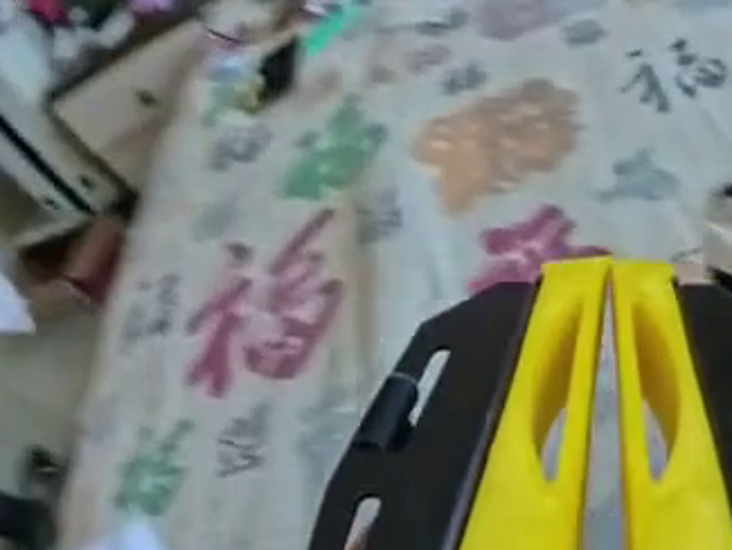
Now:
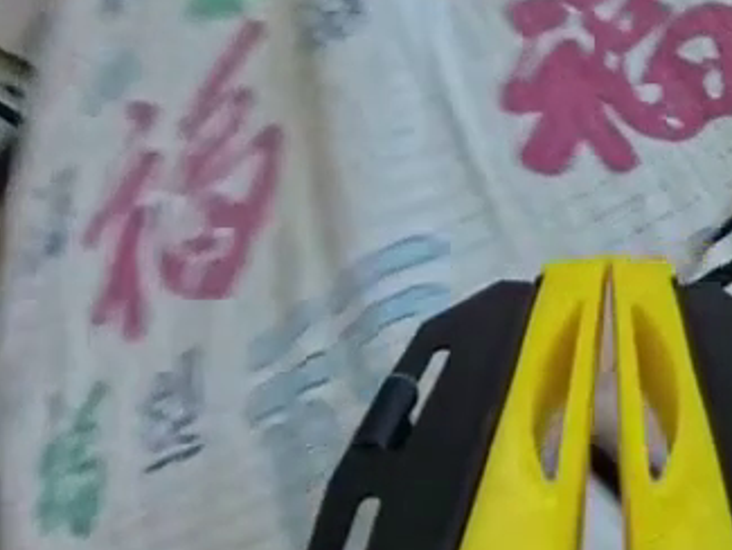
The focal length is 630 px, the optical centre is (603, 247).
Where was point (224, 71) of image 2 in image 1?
[304, 237]
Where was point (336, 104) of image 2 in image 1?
[377, 277]
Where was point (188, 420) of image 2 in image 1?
[253, 447]
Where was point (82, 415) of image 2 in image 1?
[168, 440]
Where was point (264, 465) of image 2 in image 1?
[299, 479]
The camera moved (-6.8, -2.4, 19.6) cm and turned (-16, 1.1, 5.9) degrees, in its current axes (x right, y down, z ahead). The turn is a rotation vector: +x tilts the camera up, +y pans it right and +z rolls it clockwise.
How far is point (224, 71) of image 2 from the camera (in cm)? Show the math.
In image 1: (304, 237)
Lens distortion: too large to triangulate
Estimated depth ≈ 34.1 cm
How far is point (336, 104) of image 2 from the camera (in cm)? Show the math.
In image 1: (377, 277)
Lens distortion: too large to triangulate
Estimated depth ≈ 28.3 cm
